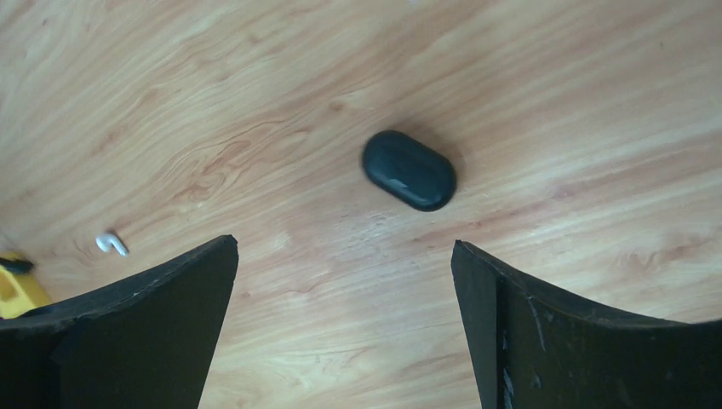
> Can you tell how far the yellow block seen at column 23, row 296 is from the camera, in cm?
The range from the camera to the yellow block seen at column 23, row 296 is 40.4 centimetres.
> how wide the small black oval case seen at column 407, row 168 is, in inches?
The true width of the small black oval case seen at column 407, row 168 is 1.5 inches.
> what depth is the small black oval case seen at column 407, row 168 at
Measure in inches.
The estimated depth of the small black oval case seen at column 407, row 168 from the camera is 9.3 inches.
